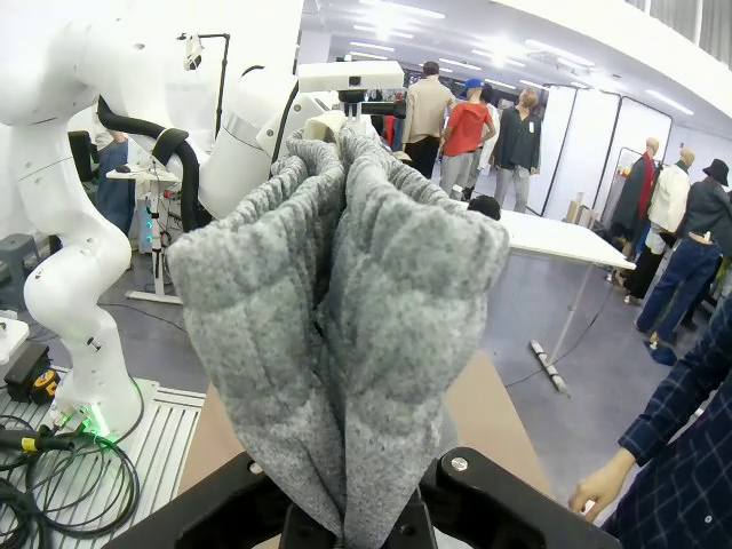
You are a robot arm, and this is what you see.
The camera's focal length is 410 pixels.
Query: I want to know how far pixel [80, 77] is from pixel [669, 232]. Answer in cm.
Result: ~388.0 centimetres
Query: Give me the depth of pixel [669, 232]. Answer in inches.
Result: It's roughly 113.4 inches from the lens.
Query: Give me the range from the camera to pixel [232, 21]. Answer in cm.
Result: Around 310.8 centimetres.
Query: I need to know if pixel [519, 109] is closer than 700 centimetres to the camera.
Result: Yes
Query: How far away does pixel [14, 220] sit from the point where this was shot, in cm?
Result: 221.4 centimetres from the camera.
